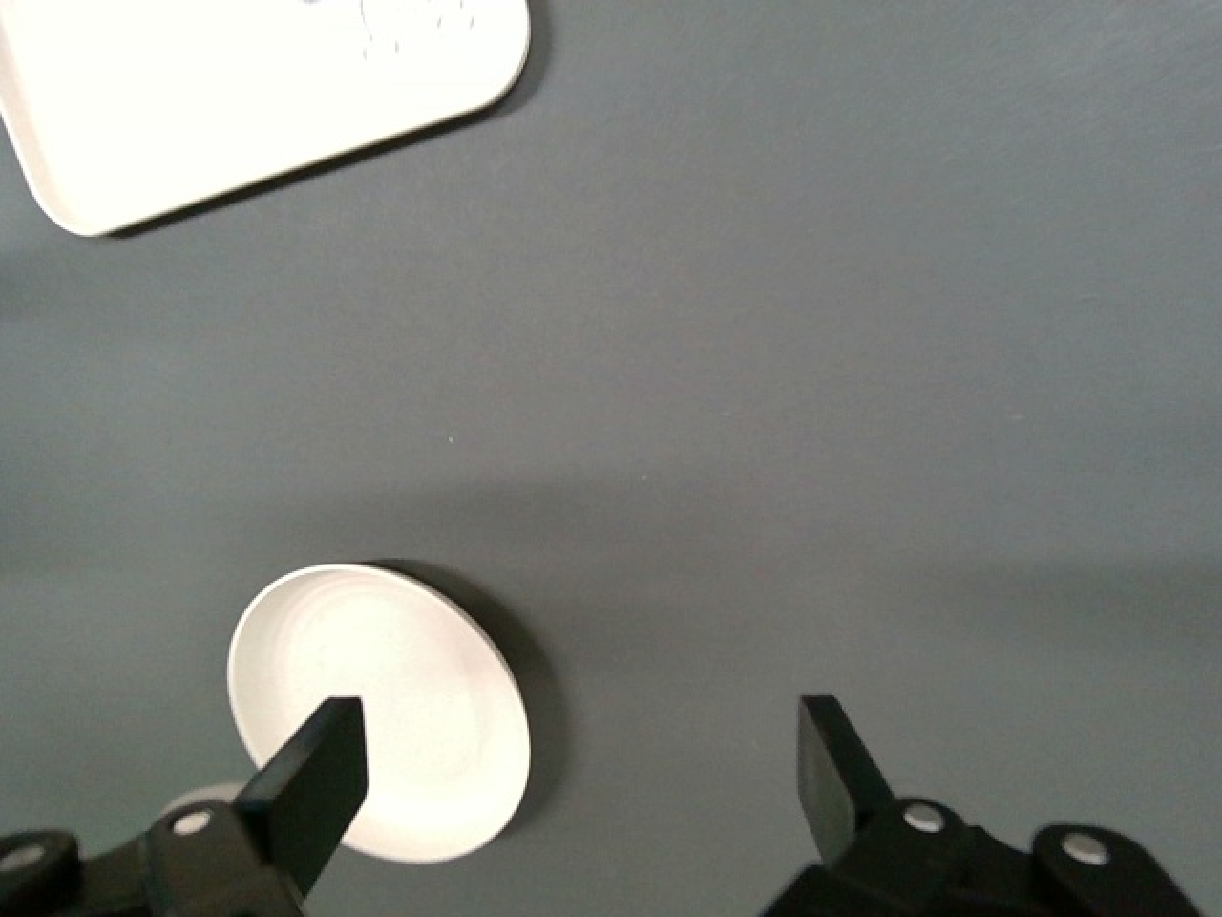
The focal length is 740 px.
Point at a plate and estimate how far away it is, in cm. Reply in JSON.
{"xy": [363, 631], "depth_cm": 43.7}
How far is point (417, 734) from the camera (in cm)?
44.6
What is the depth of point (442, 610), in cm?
41.4
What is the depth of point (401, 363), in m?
0.390
